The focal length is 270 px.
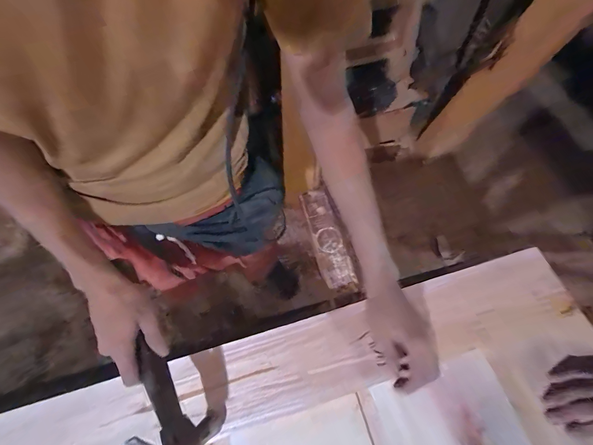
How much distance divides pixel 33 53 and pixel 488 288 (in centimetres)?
69.1

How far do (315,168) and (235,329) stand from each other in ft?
1.447

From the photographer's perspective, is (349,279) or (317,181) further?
(317,181)

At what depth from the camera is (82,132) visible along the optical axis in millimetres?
247

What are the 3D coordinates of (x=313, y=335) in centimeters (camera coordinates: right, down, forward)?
(2.7, 18.0, 43.5)

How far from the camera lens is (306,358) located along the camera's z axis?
0.426 metres

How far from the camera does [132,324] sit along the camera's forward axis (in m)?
0.352

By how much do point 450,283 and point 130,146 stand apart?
62.4cm

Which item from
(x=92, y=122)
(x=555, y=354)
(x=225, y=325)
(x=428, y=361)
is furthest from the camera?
(x=225, y=325)

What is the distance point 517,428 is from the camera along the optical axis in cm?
38.7

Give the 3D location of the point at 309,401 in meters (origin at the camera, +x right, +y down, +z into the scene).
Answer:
(0.019, 0.269, 0.412)

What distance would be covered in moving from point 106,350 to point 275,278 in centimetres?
39.8

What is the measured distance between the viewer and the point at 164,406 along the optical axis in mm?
342

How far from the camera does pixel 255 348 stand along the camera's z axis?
435 millimetres

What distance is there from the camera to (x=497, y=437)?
1.283 feet

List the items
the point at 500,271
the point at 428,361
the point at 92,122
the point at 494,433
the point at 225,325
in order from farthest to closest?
1. the point at 225,325
2. the point at 500,271
3. the point at 494,433
4. the point at 428,361
5. the point at 92,122

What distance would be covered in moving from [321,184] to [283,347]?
401 mm

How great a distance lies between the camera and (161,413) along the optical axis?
1.101 feet

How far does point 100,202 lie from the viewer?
1.268 ft

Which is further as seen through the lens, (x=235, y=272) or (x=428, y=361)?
(x=235, y=272)

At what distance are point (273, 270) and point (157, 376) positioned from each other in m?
0.376

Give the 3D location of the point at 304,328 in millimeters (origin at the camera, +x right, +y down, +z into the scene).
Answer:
(13, 170, 440)

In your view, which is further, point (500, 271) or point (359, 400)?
point (500, 271)
